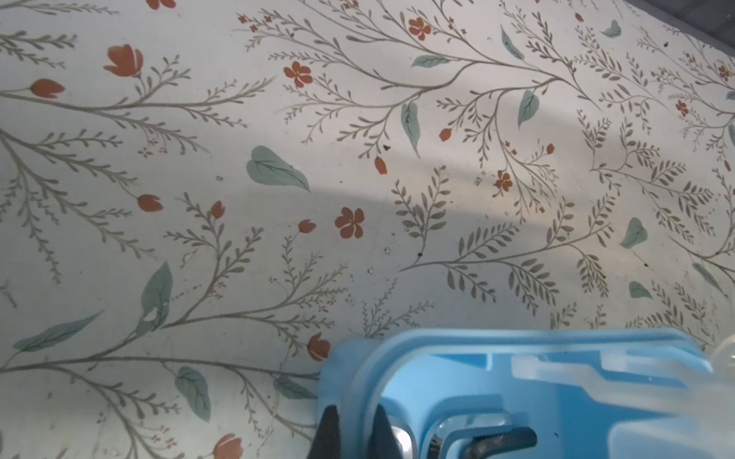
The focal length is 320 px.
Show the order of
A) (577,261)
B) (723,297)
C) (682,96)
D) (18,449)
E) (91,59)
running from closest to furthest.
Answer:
1. (18,449)
2. (91,59)
3. (577,261)
4. (723,297)
5. (682,96)

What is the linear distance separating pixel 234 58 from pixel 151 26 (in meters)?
0.039

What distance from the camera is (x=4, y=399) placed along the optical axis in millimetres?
106

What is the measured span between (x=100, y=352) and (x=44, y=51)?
0.408 ft

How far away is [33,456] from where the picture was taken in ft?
0.347

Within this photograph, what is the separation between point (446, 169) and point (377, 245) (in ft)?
0.213

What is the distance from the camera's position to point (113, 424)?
0.115 m

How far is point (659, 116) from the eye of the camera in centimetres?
28.4

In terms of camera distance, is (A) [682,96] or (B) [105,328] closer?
(B) [105,328]

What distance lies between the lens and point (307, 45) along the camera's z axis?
0.593 feet

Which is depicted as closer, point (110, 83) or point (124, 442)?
point (124, 442)

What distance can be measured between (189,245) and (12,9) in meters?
0.121

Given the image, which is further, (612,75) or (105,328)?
(612,75)

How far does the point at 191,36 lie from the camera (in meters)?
0.159

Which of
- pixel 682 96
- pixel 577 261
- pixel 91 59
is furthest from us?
pixel 682 96

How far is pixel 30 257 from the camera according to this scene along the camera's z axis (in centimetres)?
11.8

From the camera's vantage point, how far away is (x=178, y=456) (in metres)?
0.120

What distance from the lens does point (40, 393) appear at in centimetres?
11.0

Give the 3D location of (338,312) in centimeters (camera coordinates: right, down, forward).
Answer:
(-1.5, 3.9, 15.5)

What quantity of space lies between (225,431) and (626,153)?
321mm

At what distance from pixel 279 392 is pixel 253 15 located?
0.595 feet

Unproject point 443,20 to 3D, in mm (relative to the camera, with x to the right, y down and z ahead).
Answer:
(50, -130, 221)

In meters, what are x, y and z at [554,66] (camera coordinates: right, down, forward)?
(0.140, -0.114, 0.250)
